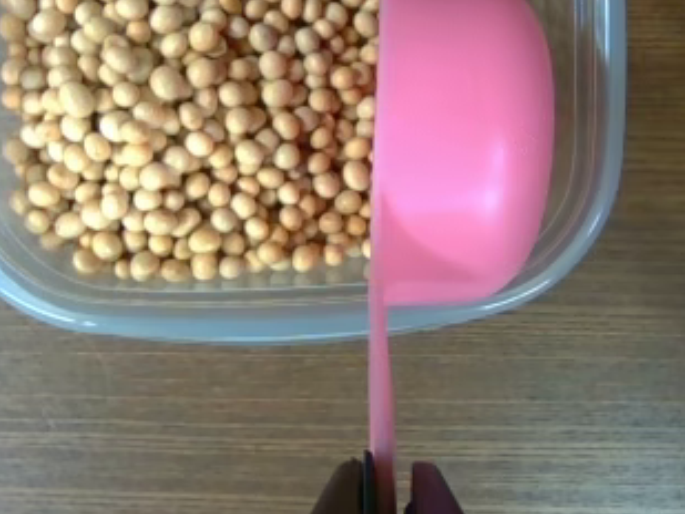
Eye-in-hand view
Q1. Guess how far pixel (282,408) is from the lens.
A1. 9.9 inches.

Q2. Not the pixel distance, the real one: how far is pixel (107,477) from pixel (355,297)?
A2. 5.2 inches.

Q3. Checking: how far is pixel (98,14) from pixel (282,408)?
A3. 5.5 inches.

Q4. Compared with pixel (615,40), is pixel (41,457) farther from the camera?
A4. Yes.

